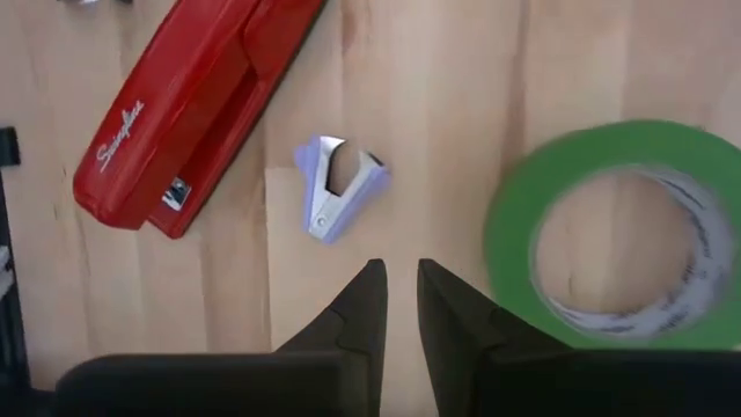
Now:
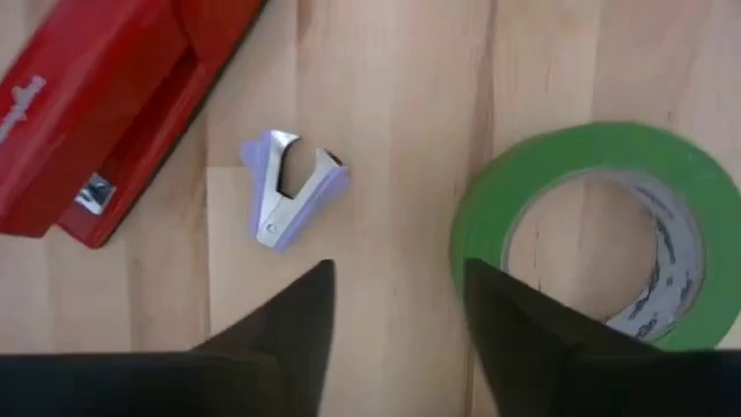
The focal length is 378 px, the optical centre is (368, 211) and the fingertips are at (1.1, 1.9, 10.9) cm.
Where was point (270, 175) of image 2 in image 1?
[320, 175]
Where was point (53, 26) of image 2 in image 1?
[149, 56]
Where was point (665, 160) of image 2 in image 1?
[693, 156]
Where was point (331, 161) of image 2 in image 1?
[373, 163]
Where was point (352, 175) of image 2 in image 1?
[393, 173]
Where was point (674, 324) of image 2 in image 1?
[703, 317]
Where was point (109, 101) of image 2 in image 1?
[189, 118]
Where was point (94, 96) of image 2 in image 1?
[178, 115]
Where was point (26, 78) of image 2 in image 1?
[130, 102]
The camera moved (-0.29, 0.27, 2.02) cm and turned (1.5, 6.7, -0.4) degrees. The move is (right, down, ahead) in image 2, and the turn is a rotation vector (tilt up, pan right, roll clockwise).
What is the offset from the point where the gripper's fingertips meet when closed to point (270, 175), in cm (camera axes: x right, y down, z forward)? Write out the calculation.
Match in image 1: (320, 175)
Lens distortion: small
Corrected for the turn = (320, 175) rotated by (-1.5, -6.7, 0.4) degrees = (275, 184)
Disparity in y = 184 - 175 = 9 px, too small to triangulate
Estimated depth ≈ 17.6 cm
Right of the camera = (x - centre x) × depth / focal length = (270 - 368) × 17.6 / 378 = -4.6 cm
Down from the camera = (y - centre y) × depth / focal length = (175 - 211) × 17.6 / 378 = -1.7 cm
Offset = (right, down, depth) - fingertips = (-4.6, -1.7, 17.6) - (1.1, 1.9, 10.9) = (-5.7, -3.6, 6.7) cm
Would closing now pinch that exact spot? no
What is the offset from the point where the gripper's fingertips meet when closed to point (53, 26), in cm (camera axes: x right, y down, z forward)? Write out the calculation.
Match in image 1: (149, 56)
Lens distortion: small
Corrected for the turn = (149, 56) rotated by (-1.5, -6.7, 0.4) degrees = (89, 54)
Disparity in x = 89 - 53 = 36 px
Pixels from centre = 89 - 368 = -279 px
Depth = (focal length × move right - pixels from centre × move ahead) / disparity = (378 × (-0.29) - (-279) × 2.02) / 36 = (-109.62 - (-563.58)) / 36 = 453.96 / 36 = 12.6 cm
Right of the camera = (x - centre x) × depth / focal length = (53 - 368) × 12.6 / 378 = -10.5 cm
Down from the camera = (y - centre y) × depth / focal length = (26 - 211) × 12.6 / 378 = -6.2 cm
Offset = (right, down, depth) - fingertips = (-10.5, -6.2, 12.6) - (1.1, 1.9, 10.9) = (-11.6, -8.1, 1.7) cm
Would closing now pinch that exact spot? no
